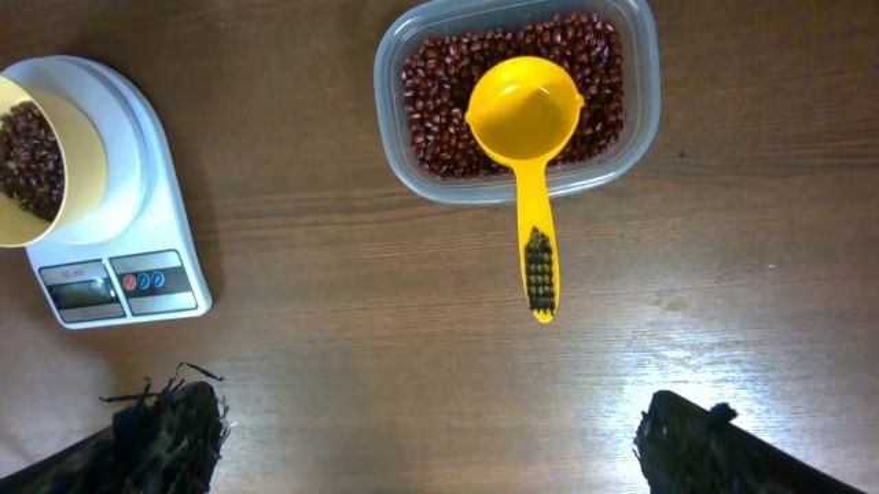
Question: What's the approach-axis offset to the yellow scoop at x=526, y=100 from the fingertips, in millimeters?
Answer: 216 millimeters.

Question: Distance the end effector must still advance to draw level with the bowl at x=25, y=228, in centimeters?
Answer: 23.5 centimeters.

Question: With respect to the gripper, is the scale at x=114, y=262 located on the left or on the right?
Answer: Left.

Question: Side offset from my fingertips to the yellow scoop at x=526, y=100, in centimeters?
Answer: 5.5 centimeters right.

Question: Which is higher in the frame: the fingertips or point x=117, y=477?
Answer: The fingertips.

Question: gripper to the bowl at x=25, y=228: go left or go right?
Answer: Left.

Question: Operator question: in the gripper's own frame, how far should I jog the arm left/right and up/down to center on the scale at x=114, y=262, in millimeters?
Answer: 276 millimeters left and 98 millimeters down.

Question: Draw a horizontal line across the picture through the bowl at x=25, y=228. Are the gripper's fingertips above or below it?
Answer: Below.

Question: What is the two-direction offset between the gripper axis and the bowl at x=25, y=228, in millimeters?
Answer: 312 millimeters left and 55 millimeters down.

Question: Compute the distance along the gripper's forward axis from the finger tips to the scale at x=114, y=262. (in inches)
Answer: 10.4 inches.

